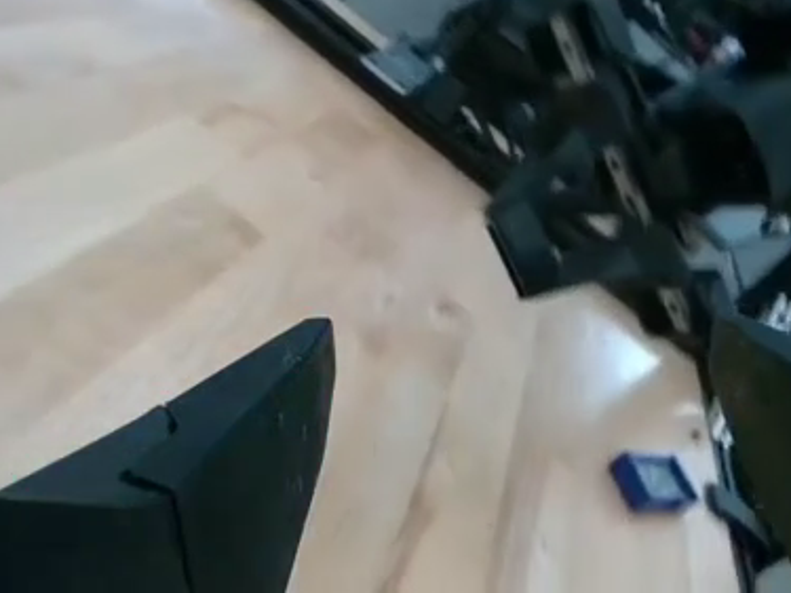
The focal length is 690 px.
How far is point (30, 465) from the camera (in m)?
0.225
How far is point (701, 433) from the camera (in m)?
0.570
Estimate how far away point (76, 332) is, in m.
0.271
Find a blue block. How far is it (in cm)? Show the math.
Location: (650, 477)
Edge pixels: (653, 454), (653, 511)
Size in pixels = 511 - 454 = 57 px
True size ~ 3.6 cm
Depth = focal length * true size / size in pixels = 690 * 3.6 / 57 = 43.6 cm
